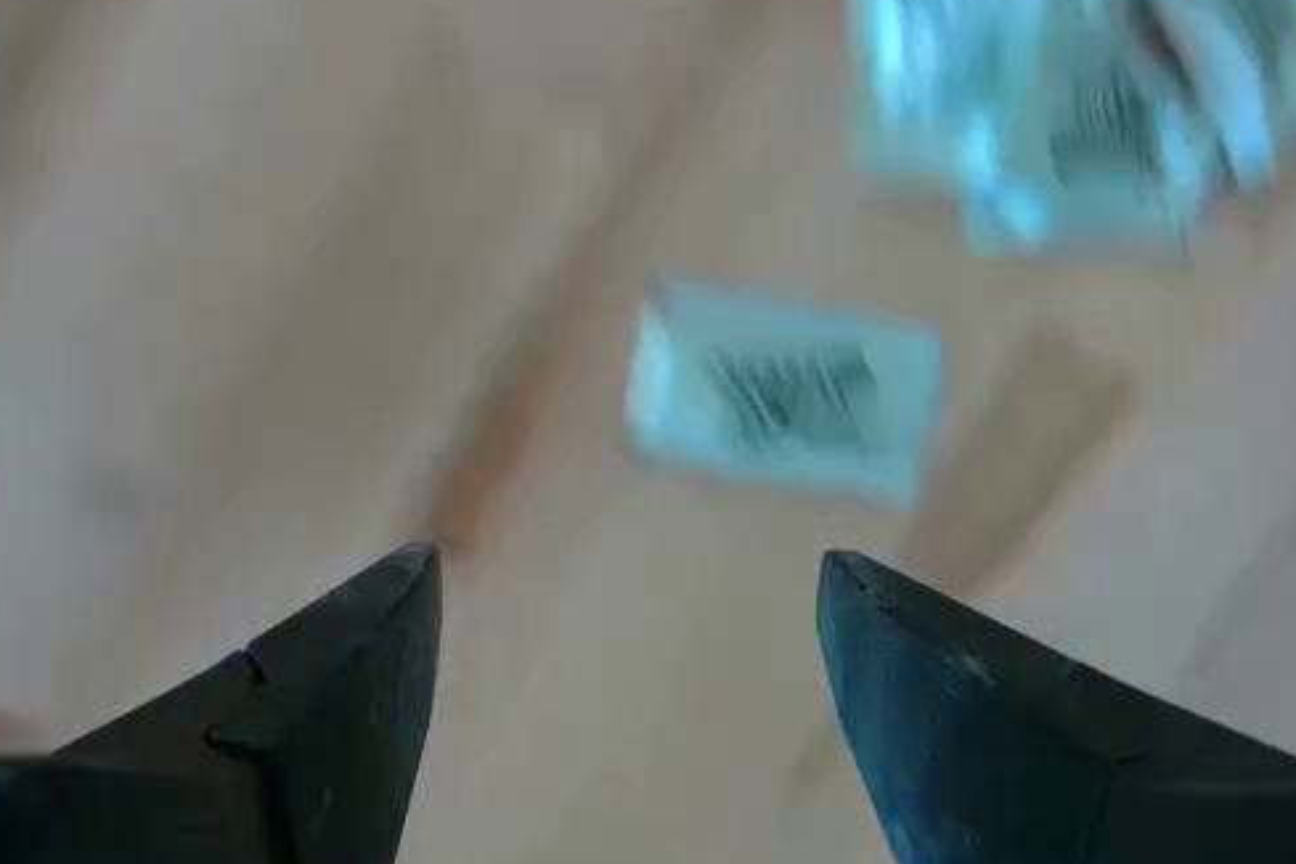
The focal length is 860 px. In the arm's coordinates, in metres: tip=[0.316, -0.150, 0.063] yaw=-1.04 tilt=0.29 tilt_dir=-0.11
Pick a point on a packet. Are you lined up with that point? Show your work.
Packet: at (1244, 17)
Going straight down, the gripper lands at: (559, 504)
Gap right in the picture ≈ 0.139 m
Gap up in the picture ≈ 0.097 m
Picture right, in the arm's axes = (cos(yaw), sin(yaw)) = (cos(-1.04), sin(-1.04)) = (0.506, -0.862)
Picture up, in the arm's axes = (-sin(yaw), cos(yaw)) = (0.862, 0.506)
Move = gap right · picture right + gap up · picture up = 0.139 · (0.506, -0.862) + 0.097 · (0.862, 0.506) = (0.154, -0.071) m
New position = tip + move = (0.316, -0.150) + (0.154, -0.071) = (0.470, -0.221) m
Distance to move = √(0.154² + (-0.071)²) = 0.170 m
Lined up (within 0.02 m)? 0.170 ≥ 0.02, so no
